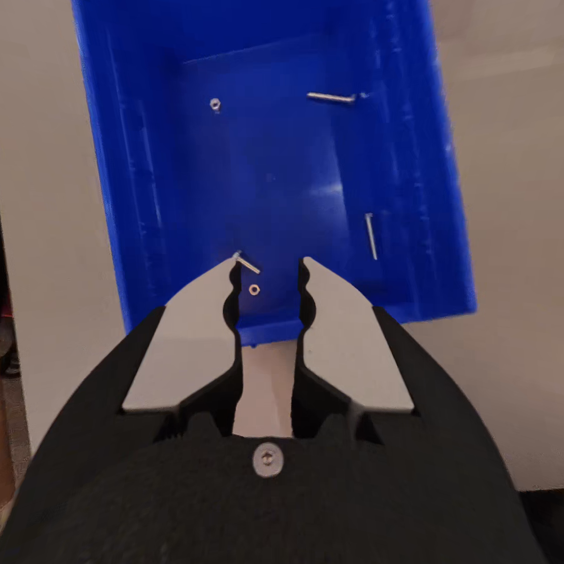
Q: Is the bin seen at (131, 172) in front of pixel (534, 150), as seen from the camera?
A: yes
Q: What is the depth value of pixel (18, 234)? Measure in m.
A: The camera sees pixel (18, 234) at a depth of 0.262 meters.
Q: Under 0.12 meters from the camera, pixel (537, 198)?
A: no
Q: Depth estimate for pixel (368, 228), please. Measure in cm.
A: The depth of pixel (368, 228) is 24.8 centimeters.
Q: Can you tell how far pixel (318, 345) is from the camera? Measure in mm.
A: In this image, the depth of pixel (318, 345) is roughly 78 millimeters.
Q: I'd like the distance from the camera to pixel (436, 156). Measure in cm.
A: Pixel (436, 156) sits 16.3 centimeters from the camera.
